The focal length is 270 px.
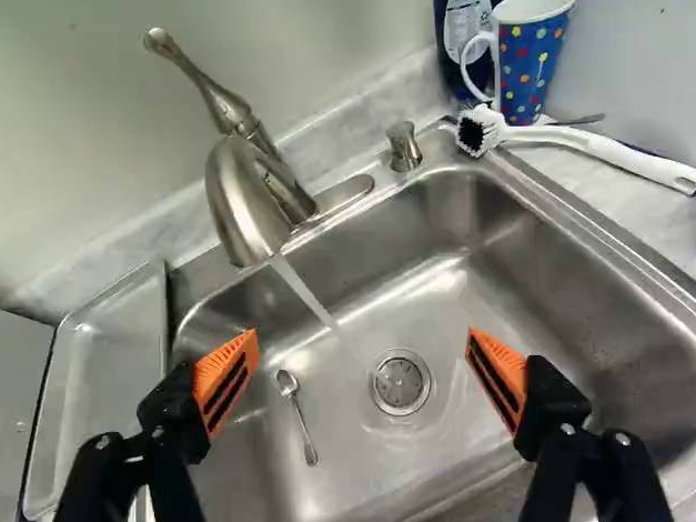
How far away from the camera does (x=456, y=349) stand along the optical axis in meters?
0.460

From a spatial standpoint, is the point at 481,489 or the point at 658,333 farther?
the point at 481,489

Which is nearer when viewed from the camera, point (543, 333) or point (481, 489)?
point (481, 489)

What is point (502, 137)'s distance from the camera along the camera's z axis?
37.0 cm

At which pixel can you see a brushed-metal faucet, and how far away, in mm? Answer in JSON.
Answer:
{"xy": [244, 202], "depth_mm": 188}

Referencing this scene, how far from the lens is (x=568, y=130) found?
1.099 feet

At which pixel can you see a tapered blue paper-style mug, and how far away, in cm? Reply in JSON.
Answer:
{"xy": [531, 64], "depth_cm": 32.6}

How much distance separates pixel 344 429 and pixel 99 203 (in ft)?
1.778

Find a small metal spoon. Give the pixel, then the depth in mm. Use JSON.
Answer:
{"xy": [295, 410], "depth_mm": 492}

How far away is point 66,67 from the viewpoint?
312 millimetres

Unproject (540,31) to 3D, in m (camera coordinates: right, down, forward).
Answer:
(0.219, -0.261, 0.295)

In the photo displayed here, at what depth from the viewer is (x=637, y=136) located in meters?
0.298

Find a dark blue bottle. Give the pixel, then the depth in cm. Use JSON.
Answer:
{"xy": [454, 46], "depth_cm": 38.7}

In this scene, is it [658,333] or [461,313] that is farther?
[461,313]

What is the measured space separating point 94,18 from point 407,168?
16.35 inches

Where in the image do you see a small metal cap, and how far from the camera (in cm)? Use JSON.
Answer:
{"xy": [403, 150], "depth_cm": 41.6}

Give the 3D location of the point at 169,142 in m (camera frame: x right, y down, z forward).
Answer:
(-0.261, -0.173, 0.406)

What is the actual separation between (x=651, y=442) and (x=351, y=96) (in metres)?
0.589

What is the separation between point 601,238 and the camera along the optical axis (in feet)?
0.904

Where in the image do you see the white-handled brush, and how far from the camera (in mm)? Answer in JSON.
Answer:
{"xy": [638, 161], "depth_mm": 287}

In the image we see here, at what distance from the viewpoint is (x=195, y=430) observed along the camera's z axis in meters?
0.114

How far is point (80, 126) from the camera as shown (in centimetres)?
35.4

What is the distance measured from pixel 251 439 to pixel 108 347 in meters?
0.330
